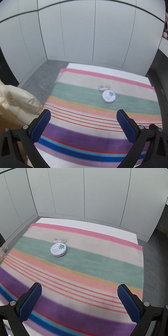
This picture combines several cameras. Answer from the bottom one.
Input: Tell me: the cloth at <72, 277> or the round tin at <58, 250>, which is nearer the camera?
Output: cloth
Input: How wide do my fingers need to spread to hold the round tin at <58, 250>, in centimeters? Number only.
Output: 5.6
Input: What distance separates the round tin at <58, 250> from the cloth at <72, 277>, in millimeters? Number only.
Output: 106
